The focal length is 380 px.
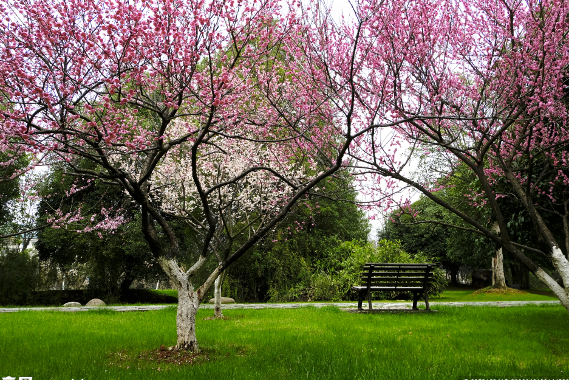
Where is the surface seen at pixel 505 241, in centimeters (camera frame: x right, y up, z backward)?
(323, -75, -550)

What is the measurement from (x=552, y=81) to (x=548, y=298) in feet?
48.3

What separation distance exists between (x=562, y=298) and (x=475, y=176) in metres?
4.90

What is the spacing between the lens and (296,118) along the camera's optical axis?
5860 millimetres

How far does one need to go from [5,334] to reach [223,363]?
392 centimetres

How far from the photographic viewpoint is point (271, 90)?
5.82 metres

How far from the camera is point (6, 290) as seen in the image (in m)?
16.1

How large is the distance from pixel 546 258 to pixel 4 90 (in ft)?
25.0

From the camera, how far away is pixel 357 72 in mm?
5991

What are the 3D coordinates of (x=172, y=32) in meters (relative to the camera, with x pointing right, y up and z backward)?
(-1.10, 1.55, -3.70)

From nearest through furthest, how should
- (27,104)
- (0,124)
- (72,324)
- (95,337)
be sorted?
(27,104) < (0,124) < (95,337) < (72,324)

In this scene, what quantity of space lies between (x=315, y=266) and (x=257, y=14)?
44.5ft

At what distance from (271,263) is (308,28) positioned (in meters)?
11.8

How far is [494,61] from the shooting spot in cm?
622

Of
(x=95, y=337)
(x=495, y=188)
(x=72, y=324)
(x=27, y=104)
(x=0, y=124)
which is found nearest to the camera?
(x=27, y=104)

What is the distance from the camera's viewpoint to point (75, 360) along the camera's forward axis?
4.17 metres

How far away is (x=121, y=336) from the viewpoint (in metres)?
5.66

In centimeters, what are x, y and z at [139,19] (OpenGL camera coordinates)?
(-139, 162, -359)

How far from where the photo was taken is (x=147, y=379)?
361 cm

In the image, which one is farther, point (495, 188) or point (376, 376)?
point (495, 188)

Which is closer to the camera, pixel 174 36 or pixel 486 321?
pixel 174 36

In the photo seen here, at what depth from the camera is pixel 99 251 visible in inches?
659

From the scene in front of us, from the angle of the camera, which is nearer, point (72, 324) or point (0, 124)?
point (0, 124)
